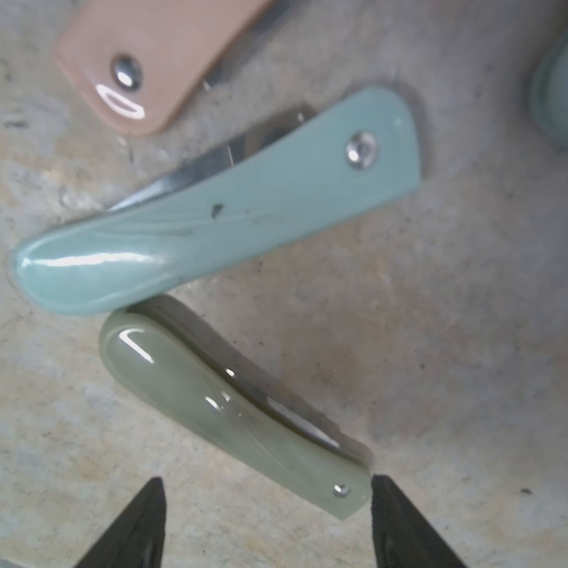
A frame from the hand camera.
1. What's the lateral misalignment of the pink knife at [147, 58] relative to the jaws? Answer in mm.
Maybe 24 millimetres left.
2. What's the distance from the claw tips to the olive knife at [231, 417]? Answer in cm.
The gap is 2.2 centimetres.
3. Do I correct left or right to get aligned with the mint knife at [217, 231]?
Left, that's it.
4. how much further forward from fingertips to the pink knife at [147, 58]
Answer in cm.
About 1.0 centimetres along the axis.
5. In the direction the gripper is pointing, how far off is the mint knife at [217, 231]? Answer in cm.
0.7 centimetres more.
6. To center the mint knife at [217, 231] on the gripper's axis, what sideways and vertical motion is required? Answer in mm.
Shift 13 millimetres left and 69 millimetres up.
